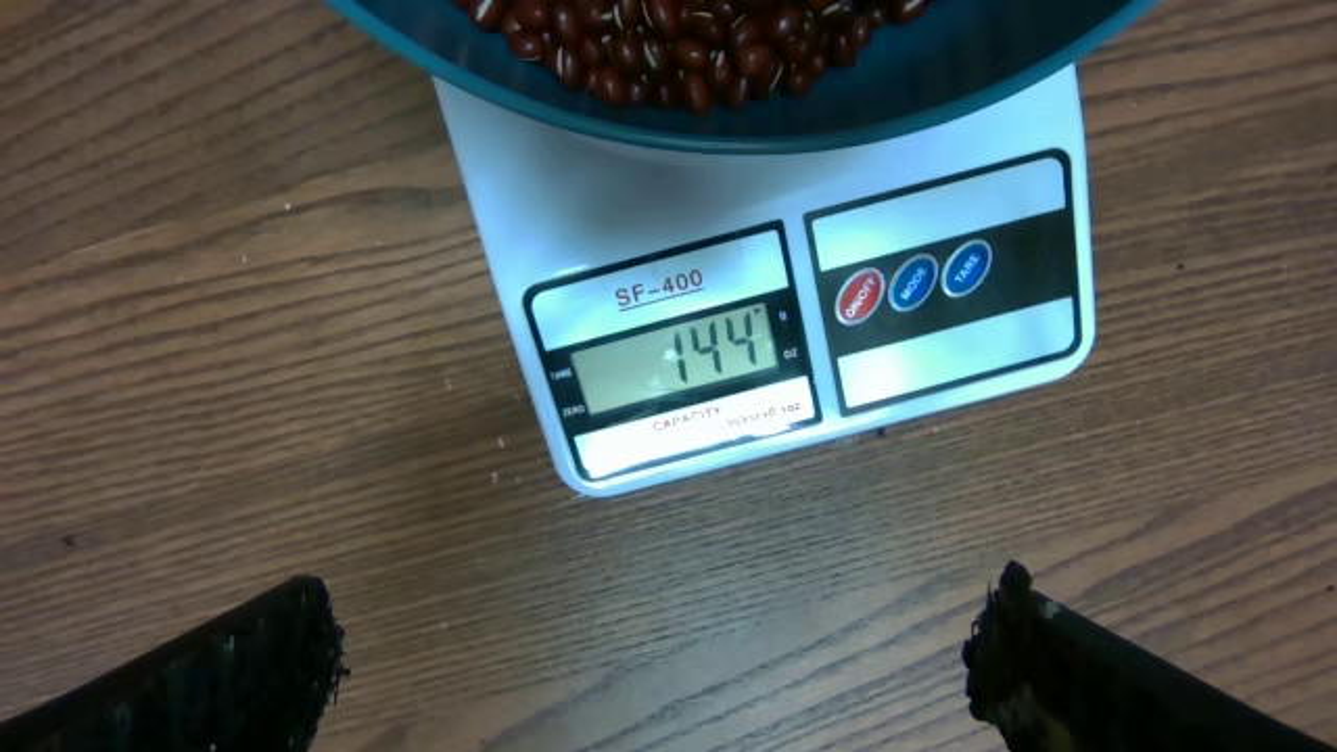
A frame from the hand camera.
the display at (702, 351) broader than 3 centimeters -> nope
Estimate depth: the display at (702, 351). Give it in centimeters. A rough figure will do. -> roughly 18 centimeters
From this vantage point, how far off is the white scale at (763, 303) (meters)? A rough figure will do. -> roughly 0.18 meters
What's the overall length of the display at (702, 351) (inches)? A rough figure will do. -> roughly 2 inches
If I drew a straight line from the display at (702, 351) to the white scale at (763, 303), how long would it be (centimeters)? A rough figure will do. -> roughly 2 centimeters
